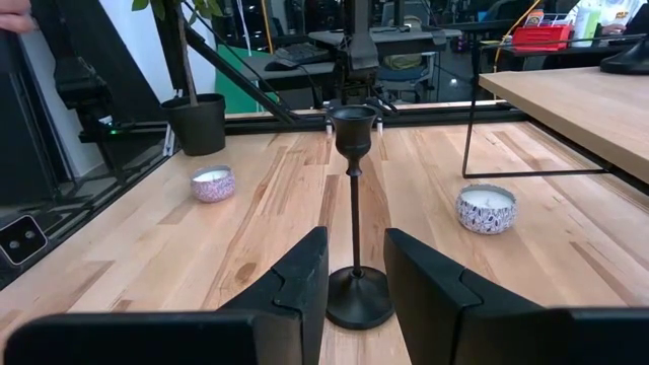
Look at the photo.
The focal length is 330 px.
Is the point at (143, 77) or is the point at (101, 193) the farther one from the camera?
The point at (143, 77) is the more distant one.
What distance is the point at (629, 213) from the camera at in inches?
14.8 inches.
Compute the depth of the point at (424, 88) in camera coordinates. (in inches)
I'd estimate 123.3 inches.
How far does the point at (434, 162) lie from the point of view of this shot in inches?
I'd say 21.2 inches.
Is the gap between the camera and the point at (145, 165) smaller than 10 inches? Write 1 for yes and 0 for no.
0
Give the 3D distance separating the point at (424, 88) and the point at (629, 213). (in inches)
Roughly 116.6 inches in a straight line.
Report the depth value at the point at (511, 39). (in inches)
Close to 82.2 inches.
